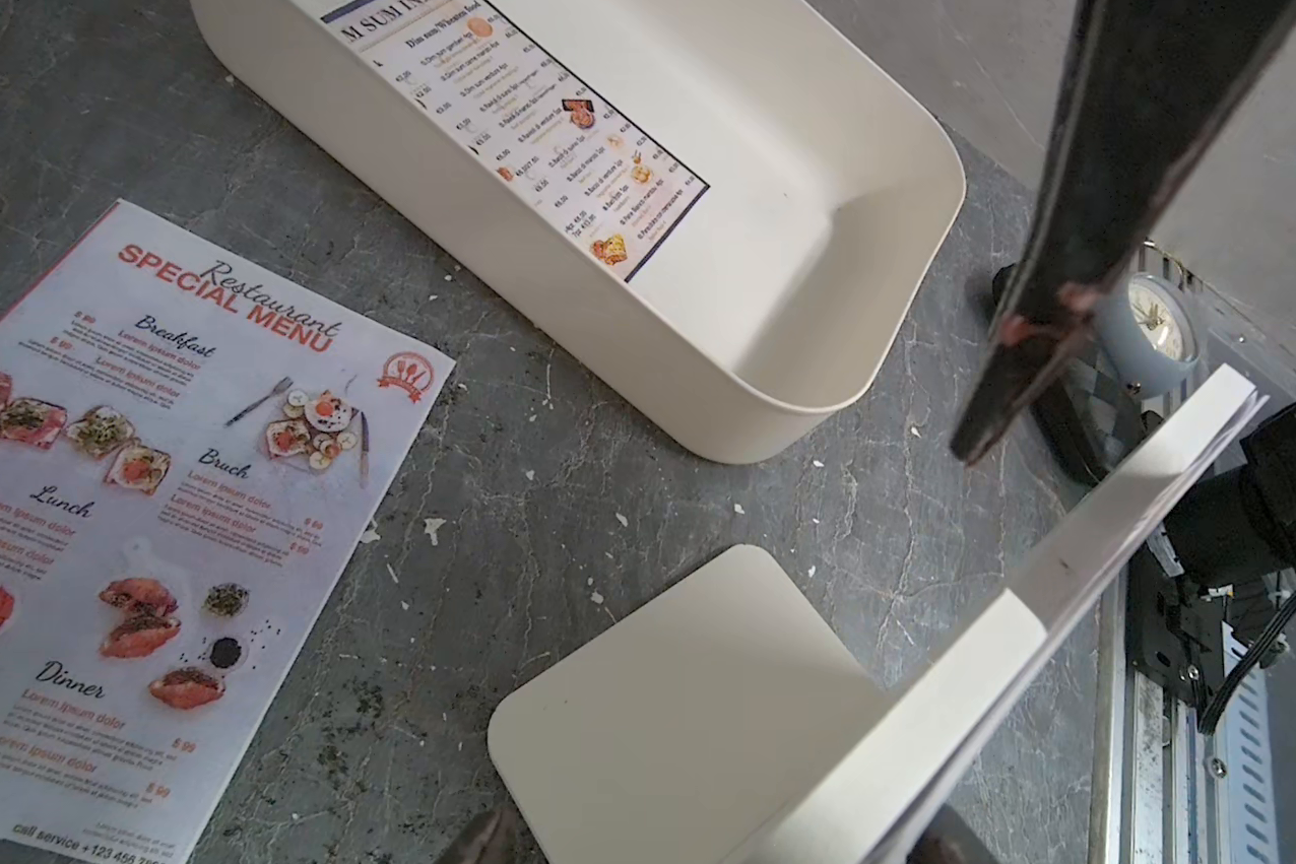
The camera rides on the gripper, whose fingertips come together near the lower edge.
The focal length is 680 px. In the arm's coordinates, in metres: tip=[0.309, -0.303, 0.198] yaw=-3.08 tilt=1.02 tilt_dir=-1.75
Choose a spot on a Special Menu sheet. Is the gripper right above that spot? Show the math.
Special Menu sheet: pixel (85, 538)
Going straight down, the gripper lands at: (710, 853)
Gap right in the image ≈ -0.158 m
Gap up in the image ≈ 0.090 m
Image right, in the arm's axes = (cos(yaw), sin(yaw)) = (cos(-3.08), sin(-3.08)) = (-0.998, -0.062)
Image up, in the arm's axes = (-sin(yaw), cos(yaw)) = (0.062, -0.998)
Move = gap right * image right + gap up * image up = -0.158 * (-0.998, -0.062) + 0.090 * (0.062, -0.998) = (0.163, -0.080) m
New position = tip + move = (0.309, -0.303) + (0.163, -0.080) = (0.472, -0.383) m
Distance to move = sqrt(0.163^2 + (-0.080)^2) = 0.182 m
Lined up (within 0.02 m)? 0.182 >= 0.02, so no
